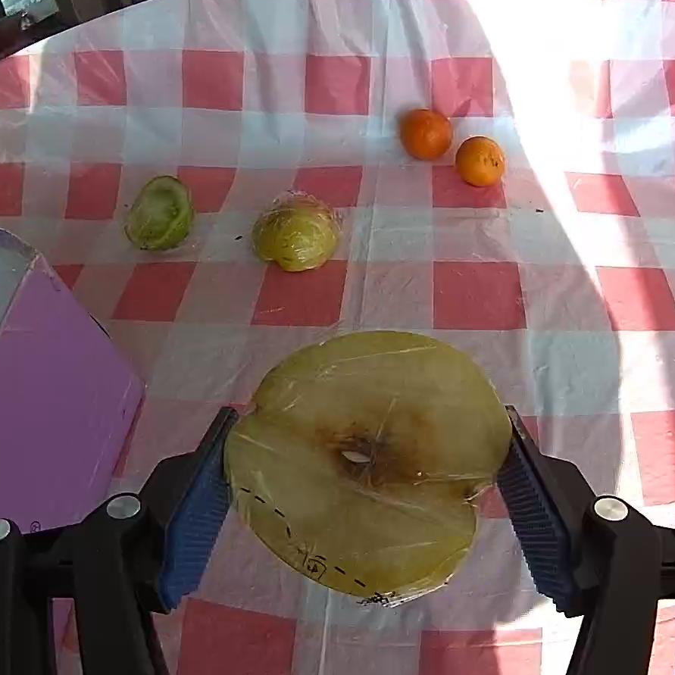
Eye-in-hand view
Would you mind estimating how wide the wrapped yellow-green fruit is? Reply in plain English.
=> Width-wise, the wrapped yellow-green fruit comes in at 5.7 cm.
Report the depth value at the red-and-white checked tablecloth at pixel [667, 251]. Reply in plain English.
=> From the viewpoint of this photo, the red-and-white checked tablecloth is 29.9 cm away.
